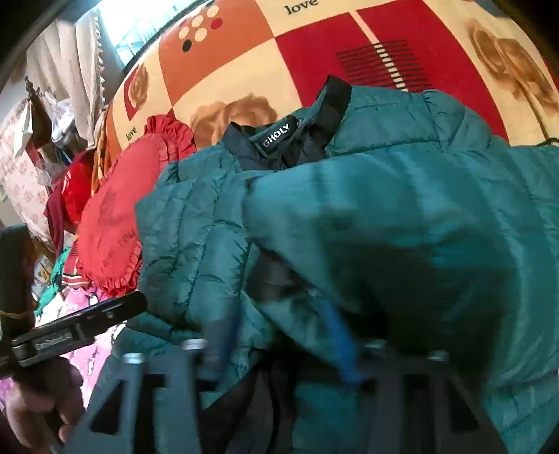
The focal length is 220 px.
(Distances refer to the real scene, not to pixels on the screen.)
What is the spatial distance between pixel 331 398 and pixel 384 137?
212 mm

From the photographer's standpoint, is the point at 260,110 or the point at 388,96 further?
the point at 260,110

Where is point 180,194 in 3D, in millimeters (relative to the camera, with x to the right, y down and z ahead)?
(-121, -63, 234)

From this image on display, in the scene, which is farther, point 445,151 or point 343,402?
point 445,151

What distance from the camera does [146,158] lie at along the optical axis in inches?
13.12

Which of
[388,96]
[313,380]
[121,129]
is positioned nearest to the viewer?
[313,380]

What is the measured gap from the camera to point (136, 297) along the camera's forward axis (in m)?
0.142

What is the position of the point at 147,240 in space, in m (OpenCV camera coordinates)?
(-0.180, -0.009, 0.251)

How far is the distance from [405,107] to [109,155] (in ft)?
2.504

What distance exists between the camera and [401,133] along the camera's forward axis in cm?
15.8

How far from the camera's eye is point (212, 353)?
0.240ft

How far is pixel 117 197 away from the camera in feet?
1.083

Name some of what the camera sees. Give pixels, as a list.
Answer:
- sleeve (402, 244)
- green jacket (402, 227)

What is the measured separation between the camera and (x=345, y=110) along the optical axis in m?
0.181

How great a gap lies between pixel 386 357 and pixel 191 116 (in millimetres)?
442

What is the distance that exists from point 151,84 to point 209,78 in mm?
198

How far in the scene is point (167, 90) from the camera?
1.055ft

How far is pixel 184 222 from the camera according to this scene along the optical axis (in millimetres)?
212
